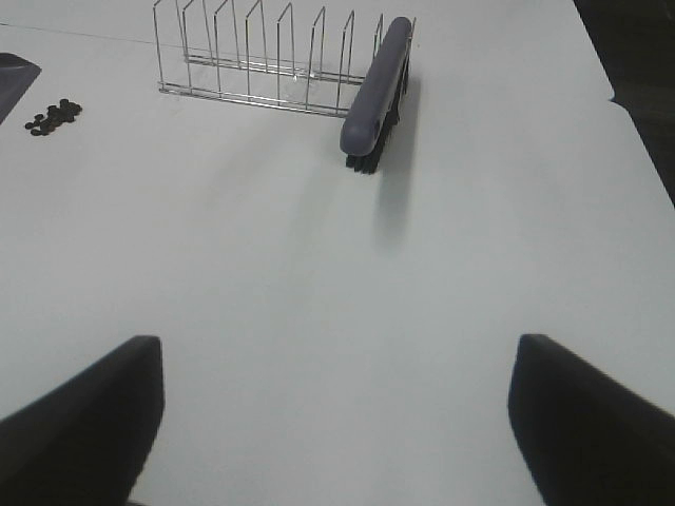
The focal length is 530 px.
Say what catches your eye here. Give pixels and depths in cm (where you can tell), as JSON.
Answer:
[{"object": "purple brush", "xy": [375, 91], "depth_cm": 45.4}, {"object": "chrome wire rack", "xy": [253, 64]}]

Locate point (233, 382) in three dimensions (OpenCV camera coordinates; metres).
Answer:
(-0.076, 0.108, 0.387)

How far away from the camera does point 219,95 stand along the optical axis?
25.70 inches

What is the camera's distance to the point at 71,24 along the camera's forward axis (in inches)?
29.26

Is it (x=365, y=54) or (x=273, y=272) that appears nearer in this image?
(x=273, y=272)

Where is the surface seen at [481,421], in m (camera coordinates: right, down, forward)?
(0.103, 0.133, 0.380)

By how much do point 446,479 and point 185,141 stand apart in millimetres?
426

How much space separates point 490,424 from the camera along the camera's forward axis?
37.9 cm

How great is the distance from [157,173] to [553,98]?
50.1 centimetres

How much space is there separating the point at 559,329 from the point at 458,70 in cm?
42.1

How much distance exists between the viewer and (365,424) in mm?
372

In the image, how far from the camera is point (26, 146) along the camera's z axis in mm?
557

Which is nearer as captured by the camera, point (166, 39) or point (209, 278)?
point (209, 278)

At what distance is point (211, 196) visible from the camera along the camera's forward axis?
1.723ft

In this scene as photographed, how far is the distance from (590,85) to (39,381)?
2.348 ft

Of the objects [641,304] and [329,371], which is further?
[641,304]

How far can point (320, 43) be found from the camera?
0.761m

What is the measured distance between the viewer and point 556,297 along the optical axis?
0.462 meters
